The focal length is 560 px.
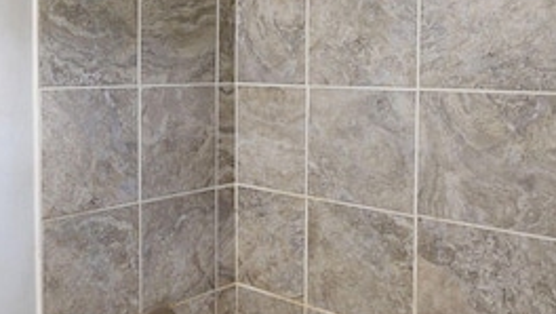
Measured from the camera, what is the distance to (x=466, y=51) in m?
1.21

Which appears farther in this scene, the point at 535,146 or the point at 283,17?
the point at 283,17

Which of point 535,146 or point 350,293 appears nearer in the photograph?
point 535,146

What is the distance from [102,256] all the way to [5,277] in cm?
22

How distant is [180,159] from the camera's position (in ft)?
4.50

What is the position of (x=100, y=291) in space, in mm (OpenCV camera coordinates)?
(-391, 291, 1213)

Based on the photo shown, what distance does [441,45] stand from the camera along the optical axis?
1232mm

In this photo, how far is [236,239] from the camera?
1.58 metres

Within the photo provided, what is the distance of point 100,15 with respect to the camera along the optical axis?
1.13 metres

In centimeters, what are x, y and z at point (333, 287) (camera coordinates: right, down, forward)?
(11, 30, 144)

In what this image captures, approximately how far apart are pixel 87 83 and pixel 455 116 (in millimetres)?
757

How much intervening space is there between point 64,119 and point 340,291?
2.49 ft

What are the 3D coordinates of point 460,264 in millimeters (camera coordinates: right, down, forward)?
(345, 205, 1282)

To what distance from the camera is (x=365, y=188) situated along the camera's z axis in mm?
1358

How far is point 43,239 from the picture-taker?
1090mm

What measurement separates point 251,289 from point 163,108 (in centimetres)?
57

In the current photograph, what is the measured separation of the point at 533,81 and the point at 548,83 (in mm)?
23

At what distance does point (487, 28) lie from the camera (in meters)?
1.18

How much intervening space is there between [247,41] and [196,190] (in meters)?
0.41

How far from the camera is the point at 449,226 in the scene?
1.28 m

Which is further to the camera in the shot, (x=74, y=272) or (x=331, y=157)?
(x=331, y=157)
